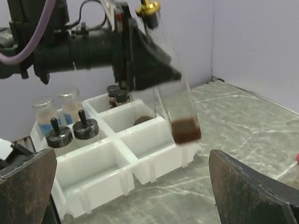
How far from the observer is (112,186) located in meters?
0.560

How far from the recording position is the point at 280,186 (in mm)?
91

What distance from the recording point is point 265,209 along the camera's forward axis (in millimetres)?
81

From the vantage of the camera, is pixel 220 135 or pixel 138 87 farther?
pixel 220 135

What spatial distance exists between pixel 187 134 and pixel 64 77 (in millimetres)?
495

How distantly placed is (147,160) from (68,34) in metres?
0.317

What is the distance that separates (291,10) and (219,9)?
0.878ft

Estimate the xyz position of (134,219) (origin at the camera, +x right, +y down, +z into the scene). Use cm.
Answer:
(-3.0, 21.9, 53.7)

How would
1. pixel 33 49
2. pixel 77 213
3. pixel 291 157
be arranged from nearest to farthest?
pixel 33 49 < pixel 77 213 < pixel 291 157

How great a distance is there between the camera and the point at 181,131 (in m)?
0.464

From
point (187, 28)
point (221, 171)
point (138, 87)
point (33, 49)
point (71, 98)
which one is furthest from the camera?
point (187, 28)

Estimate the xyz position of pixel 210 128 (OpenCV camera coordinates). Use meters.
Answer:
(0.176, 0.048, 0.788)

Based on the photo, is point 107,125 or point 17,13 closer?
point 17,13

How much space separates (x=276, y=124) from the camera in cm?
77.5

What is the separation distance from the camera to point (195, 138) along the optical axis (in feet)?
1.538

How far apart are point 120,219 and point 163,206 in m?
0.094

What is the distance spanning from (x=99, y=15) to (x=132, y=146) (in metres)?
0.398

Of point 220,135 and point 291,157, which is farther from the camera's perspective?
point 220,135

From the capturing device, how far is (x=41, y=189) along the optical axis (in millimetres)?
125

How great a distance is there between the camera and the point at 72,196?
51.2 centimetres

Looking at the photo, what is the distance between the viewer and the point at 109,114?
0.755 meters

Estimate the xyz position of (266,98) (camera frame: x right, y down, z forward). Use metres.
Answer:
(0.387, -0.045, 0.905)

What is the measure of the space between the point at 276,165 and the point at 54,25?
56.3 centimetres
